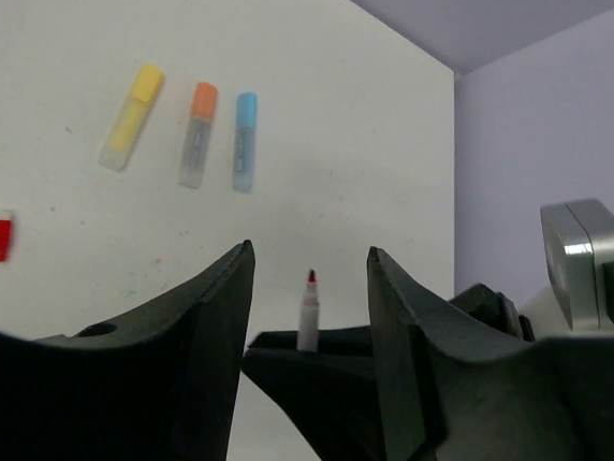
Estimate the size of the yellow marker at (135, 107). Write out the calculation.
Real size ≈ 11.8 cm
Endpoints: (108, 168), (155, 66)
Apparent size = √((155 - 108)² + (168 - 66)²) = 112 px
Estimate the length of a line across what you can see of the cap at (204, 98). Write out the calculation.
Real size ≈ 3.9 cm
Endpoints: (201, 116), (208, 83)
Apparent size = √((208 - 201)² + (116 - 83)²) = 34 px
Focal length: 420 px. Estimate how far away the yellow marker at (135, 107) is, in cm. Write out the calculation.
Depth = focal length × real size / apparent size = 420 × 11.8 / 112 = 44.2 cm
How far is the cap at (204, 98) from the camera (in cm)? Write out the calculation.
Depth = focal length × real size / apparent size = 420 × 3.9 / 34 = 48.2 cm
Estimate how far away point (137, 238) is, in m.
0.42
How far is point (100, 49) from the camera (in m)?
0.42
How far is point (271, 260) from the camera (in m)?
0.51
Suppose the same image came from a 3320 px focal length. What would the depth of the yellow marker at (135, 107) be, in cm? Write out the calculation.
Depth = focal length × real size / apparent size = 3320 × 11.8 / 112 = 349.8 cm
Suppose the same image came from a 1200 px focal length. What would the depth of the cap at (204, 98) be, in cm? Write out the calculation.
Depth = focal length × real size / apparent size = 1200 × 3.9 / 34 = 137.6 cm
